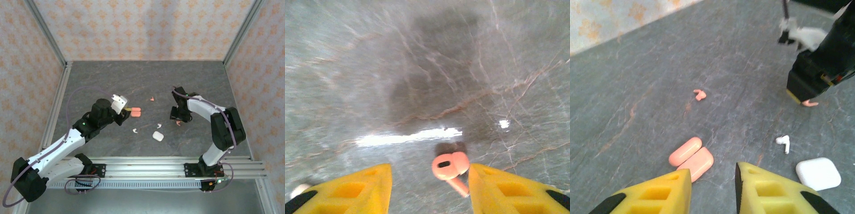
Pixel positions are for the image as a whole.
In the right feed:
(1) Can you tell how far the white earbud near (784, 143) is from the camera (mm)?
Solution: I'd say 304 millimeters.
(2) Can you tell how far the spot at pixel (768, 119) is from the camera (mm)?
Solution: I'd say 340 millimeters.
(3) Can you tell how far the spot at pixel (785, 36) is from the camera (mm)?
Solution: I'd say 299 millimeters.
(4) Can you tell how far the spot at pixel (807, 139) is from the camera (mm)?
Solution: I'd say 315 millimeters.
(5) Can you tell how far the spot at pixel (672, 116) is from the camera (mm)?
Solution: I'd say 347 millimeters.
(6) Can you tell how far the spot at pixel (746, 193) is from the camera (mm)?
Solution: I'd say 63 millimeters.
